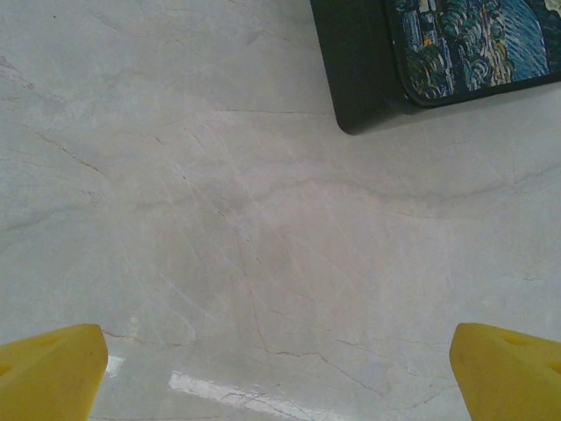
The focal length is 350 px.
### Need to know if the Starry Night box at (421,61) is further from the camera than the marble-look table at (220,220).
No

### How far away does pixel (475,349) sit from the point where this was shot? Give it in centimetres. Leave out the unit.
8.2

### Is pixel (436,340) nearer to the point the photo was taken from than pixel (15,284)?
No

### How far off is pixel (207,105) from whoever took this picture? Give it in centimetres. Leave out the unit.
21.6

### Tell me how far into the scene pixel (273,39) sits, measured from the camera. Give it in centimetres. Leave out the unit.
22.1

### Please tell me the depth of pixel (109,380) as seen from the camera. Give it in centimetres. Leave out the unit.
21.2

